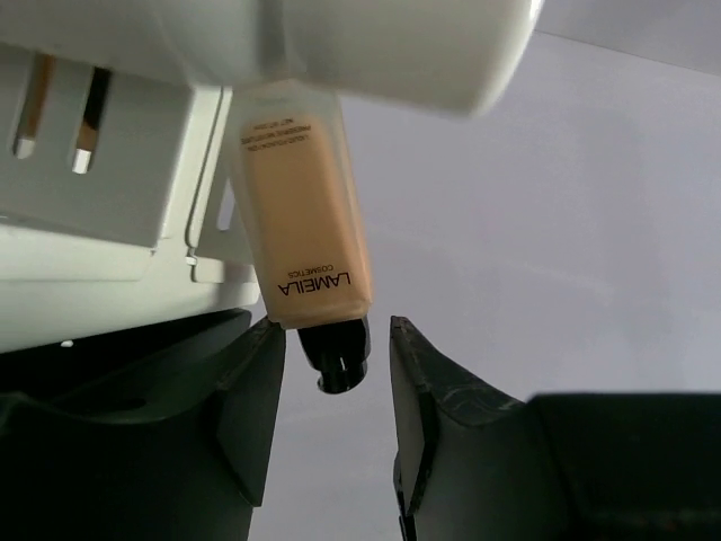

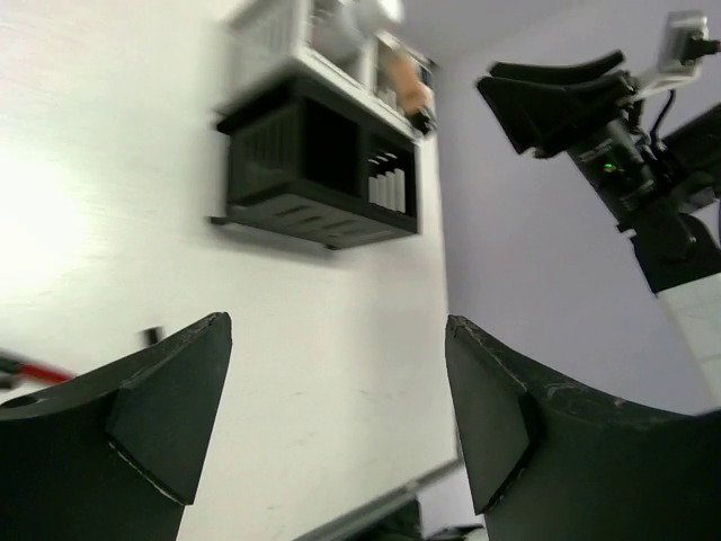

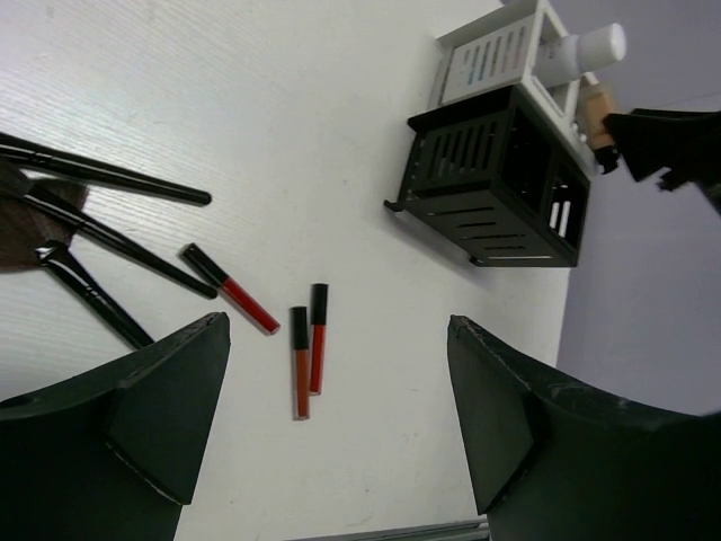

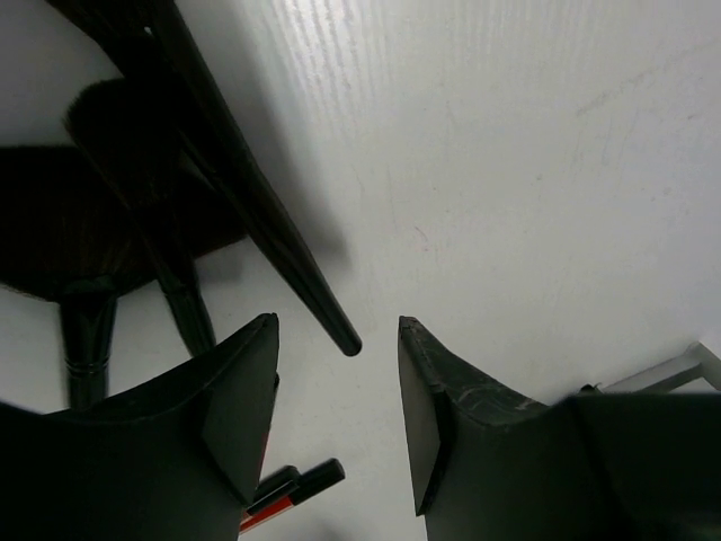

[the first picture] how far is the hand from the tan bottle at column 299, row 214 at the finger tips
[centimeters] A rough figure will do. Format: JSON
{"value_cm": 5}
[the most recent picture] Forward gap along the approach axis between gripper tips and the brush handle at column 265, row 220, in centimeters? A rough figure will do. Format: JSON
{"value_cm": 2}
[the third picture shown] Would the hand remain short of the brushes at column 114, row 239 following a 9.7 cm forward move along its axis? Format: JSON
{"value": true}
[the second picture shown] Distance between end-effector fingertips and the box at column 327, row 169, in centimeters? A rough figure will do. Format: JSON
{"value_cm": 33}
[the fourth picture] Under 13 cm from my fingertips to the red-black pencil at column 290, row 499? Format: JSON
{"value": false}
